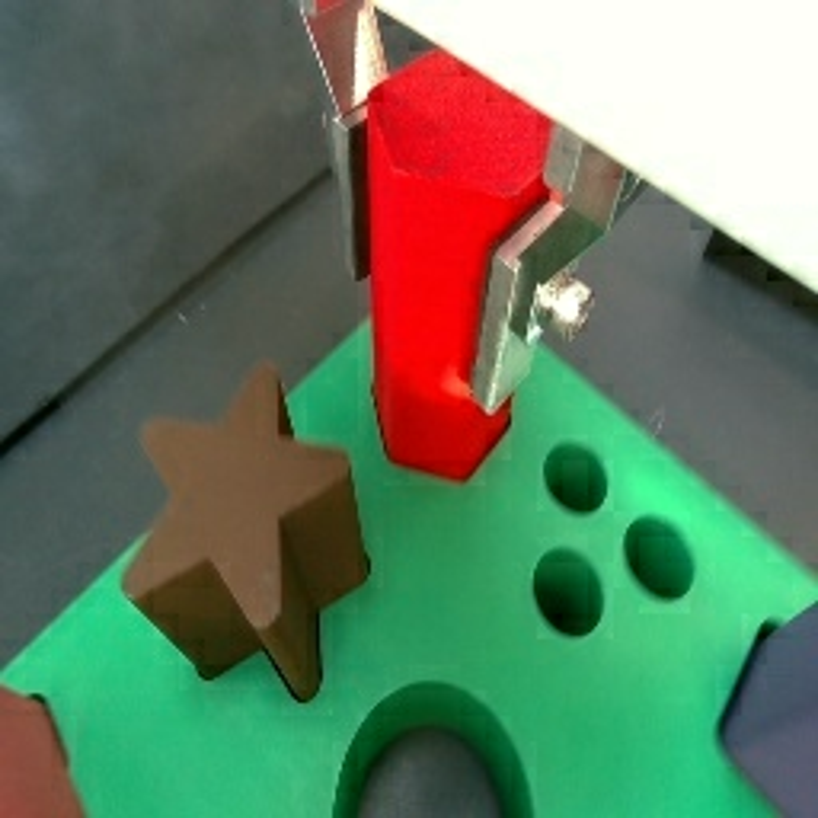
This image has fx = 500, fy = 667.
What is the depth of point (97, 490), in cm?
23.5
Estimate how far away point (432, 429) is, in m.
0.163
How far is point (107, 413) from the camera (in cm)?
25.6
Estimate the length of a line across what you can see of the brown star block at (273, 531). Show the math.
Real size ≈ 5.3 cm
Edges: (159, 516), (362, 544)
Size in the image = √((362 − 159)² + (544 − 516)²) = 205 px
